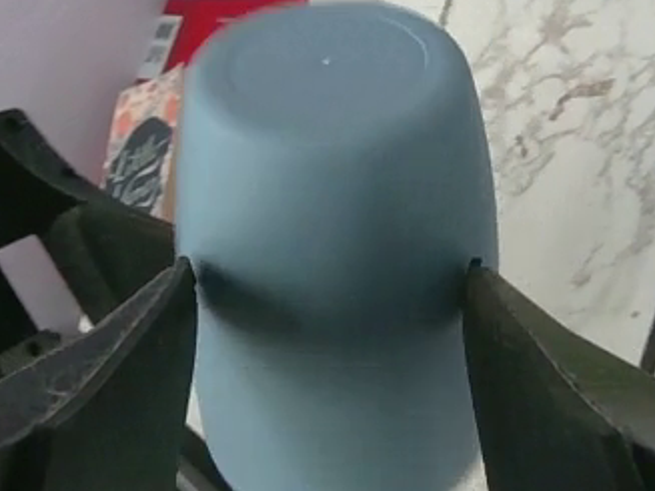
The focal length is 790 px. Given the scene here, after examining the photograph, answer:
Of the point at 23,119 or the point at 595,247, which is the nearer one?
the point at 23,119

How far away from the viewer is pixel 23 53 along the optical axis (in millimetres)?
742

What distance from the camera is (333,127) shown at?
0.129m

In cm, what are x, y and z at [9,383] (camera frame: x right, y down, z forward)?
(-3.7, 1.6, 9.4)

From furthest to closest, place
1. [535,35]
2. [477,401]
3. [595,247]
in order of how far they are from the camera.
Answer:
[535,35], [595,247], [477,401]

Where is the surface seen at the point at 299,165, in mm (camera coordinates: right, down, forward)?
(-5, -13, 129)

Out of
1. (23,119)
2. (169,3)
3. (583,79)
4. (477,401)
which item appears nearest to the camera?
(477,401)

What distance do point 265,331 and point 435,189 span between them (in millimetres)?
42

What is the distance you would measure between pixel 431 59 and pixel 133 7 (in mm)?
725

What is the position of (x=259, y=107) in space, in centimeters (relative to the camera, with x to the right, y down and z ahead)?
(-1.2, -2.4, 13.5)

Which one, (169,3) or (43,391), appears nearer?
(43,391)

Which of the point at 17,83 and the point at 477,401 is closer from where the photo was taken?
the point at 477,401

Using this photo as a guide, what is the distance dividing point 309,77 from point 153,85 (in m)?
0.626

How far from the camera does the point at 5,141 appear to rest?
30.2cm

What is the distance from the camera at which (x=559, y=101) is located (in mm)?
431

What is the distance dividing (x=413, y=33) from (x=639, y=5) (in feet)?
1.035

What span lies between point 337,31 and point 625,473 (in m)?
0.103

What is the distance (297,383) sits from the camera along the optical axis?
0.154 metres

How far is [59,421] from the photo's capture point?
80 mm

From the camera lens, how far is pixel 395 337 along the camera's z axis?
148 mm

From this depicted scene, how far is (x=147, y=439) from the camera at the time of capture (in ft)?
0.364

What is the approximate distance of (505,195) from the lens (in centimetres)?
44.4

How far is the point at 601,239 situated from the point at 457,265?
272 millimetres
